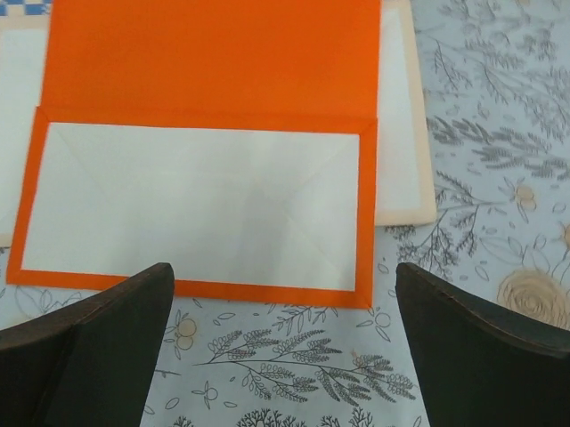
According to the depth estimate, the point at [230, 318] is 20.9 cm from the camera.
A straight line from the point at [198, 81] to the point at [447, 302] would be 19.7 cm long.
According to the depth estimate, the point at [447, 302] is 10.0 cm from the camera.
